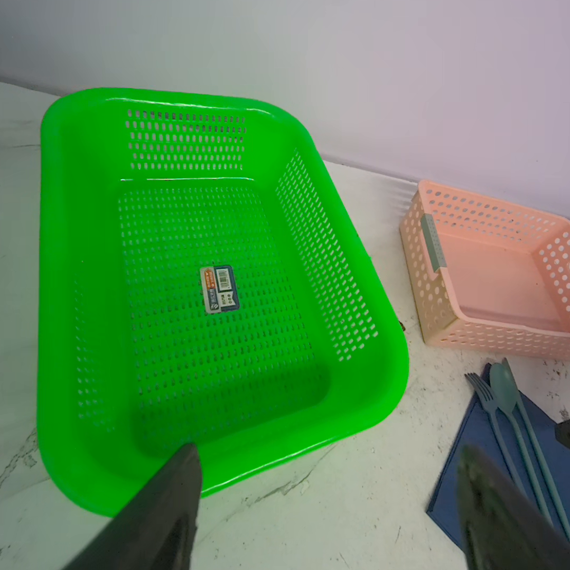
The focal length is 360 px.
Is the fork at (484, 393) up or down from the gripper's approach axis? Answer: You'd move down.
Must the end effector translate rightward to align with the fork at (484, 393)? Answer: Yes
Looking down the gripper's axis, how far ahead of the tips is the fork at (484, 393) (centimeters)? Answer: Close to 25.0 centimeters.
